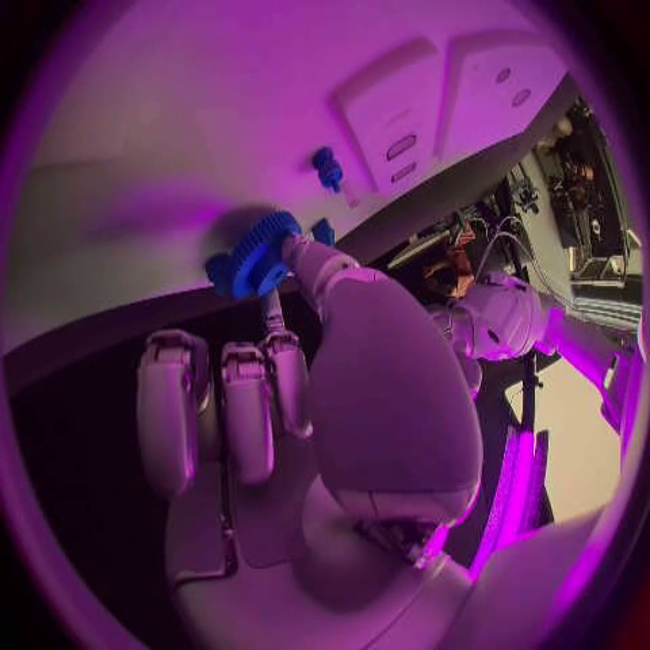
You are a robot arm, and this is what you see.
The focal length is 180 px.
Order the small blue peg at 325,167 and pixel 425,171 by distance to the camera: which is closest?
small blue peg at 325,167

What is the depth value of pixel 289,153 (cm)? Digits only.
7.7

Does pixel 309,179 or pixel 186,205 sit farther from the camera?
pixel 309,179

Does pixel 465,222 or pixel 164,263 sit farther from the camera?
pixel 465,222

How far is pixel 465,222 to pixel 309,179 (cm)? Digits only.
138.4

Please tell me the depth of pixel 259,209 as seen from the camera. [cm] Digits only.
10.6

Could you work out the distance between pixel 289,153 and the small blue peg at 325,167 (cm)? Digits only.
2.2

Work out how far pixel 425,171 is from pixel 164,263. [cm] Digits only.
23.0

